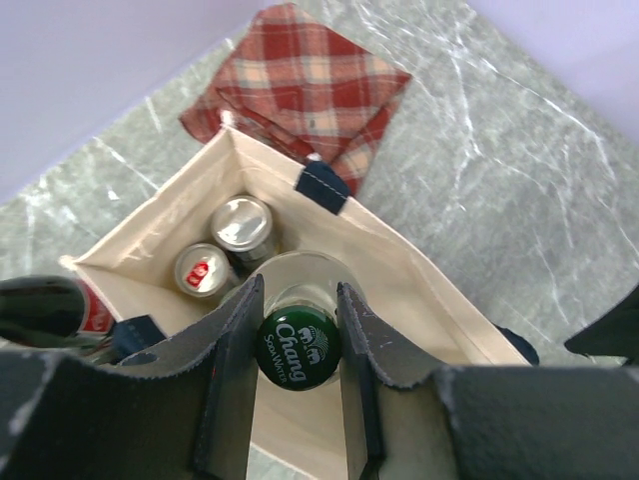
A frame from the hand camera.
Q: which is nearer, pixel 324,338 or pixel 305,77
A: pixel 324,338
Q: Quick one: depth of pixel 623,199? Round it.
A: 54 centimeters
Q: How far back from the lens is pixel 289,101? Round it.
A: 53 centimeters
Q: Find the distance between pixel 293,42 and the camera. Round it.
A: 55 centimeters
